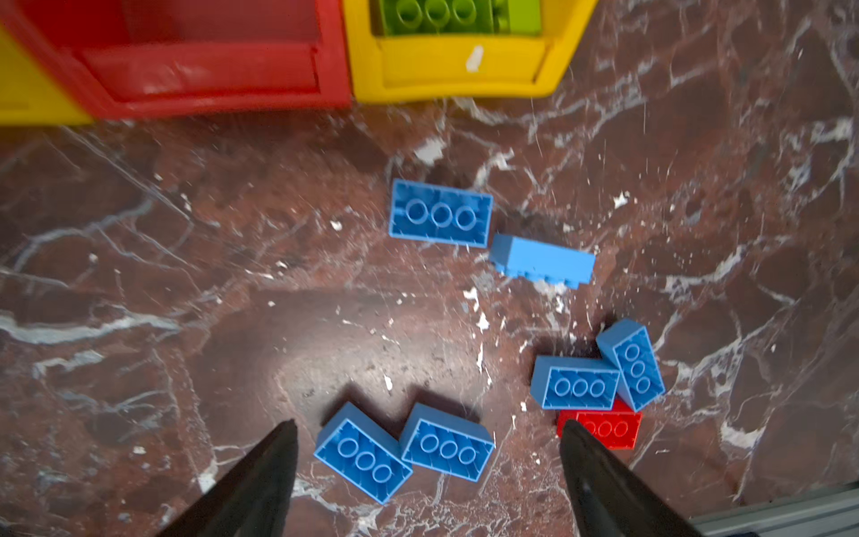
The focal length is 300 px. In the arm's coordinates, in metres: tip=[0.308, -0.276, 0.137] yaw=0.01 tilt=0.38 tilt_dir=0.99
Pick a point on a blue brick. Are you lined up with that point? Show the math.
Blue brick: pixel (434, 213)
Spot straight below the gripper: (386, 315)
Offset right in the picture ~ 0.030 m
Offset up in the picture ~ 0.067 m
Picture right, in the arm's axes = (cos(yaw), sin(yaw)) = (cos(0.01), sin(0.01)) = (1.000, 0.010)
Picture up, in the arm's axes = (-sin(yaw), cos(yaw)) = (-0.010, 1.000)
Move = offset right * picture right + offset up * picture up = 0.030 * (1.000, 0.010) + 0.067 * (-0.010, 1.000) = (0.029, 0.067) m
New position = tip + move = (0.308, -0.276) + (0.029, 0.067) = (0.337, -0.209) m
Length of the move = sqrt(0.029**2 + 0.067**2) = 0.073 m
Lined up (within 0.02 m)? 0.073 >= 0.02, so no
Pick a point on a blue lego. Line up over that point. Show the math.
Blue lego: pixel (448, 444)
Spot straight below the gripper: (386, 315)
Offset right in the picture ~ 0.043 m
Offset up in the picture ~ -0.093 m
Picture right, in the arm's axes = (cos(yaw), sin(yaw)) = (cos(0.01), sin(0.01)) = (1.000, 0.010)
Picture up, in the arm's axes = (-sin(yaw), cos(yaw)) = (-0.010, 1.000)
Move = offset right * picture right + offset up * picture up = 0.043 * (1.000, 0.010) + (-0.093) * (-0.010, 1.000) = (0.044, -0.093) m
New position = tip + move = (0.308, -0.276) + (0.044, -0.093) = (0.352, -0.369) m
Length of the move = sqrt(0.044**2 + (-0.093)**2) = 0.103 m
Lined up before moving (within 0.02 m)? 0.103 >= 0.02, so no
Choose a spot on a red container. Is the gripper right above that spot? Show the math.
Red container: pixel (144, 58)
Spot straight below the gripper: (386, 315)
Offset right in the picture ~ -0.105 m
Offset up in the picture ~ 0.127 m
Picture right, in the arm's axes = (cos(yaw), sin(yaw)) = (cos(0.01), sin(0.01)) = (1.000, 0.010)
Picture up, in the arm's axes = (-sin(yaw), cos(yaw)) = (-0.010, 1.000)
Move = offset right * picture right + offset up * picture up = -0.105 * (1.000, 0.010) + 0.127 * (-0.010, 1.000) = (-0.106, 0.126) m
New position = tip + move = (0.308, -0.276) + (-0.106, 0.126) = (0.202, -0.150) m
Length of the move = sqrt((-0.106)**2 + 0.126**2) = 0.165 m
Lined up (within 0.02 m)? 0.165 >= 0.02, so no
